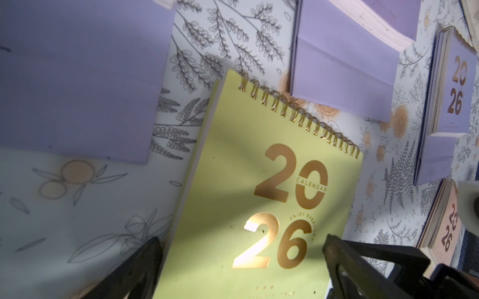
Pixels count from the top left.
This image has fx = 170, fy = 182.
Q1. Say how far the tool tip is from the yellow-green calendar. Measure in m.
A1. 0.039 m from the fingertips.

